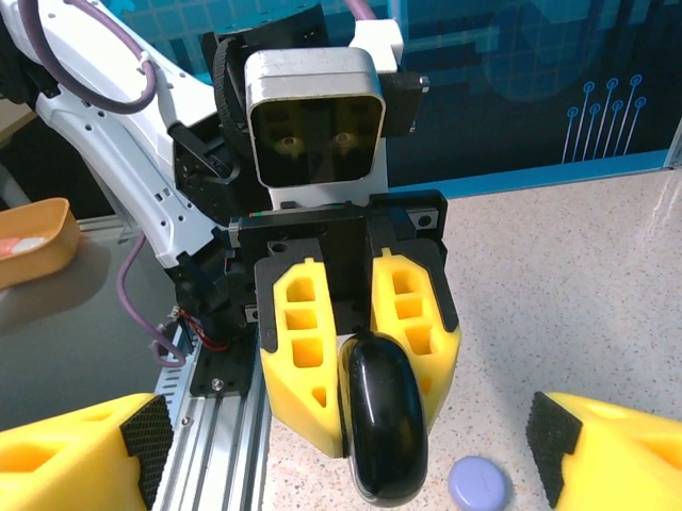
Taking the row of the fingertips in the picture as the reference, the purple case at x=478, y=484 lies below it.
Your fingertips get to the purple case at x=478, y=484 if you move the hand 11.5cm to the right, 25.9cm down and 16.6cm forward.
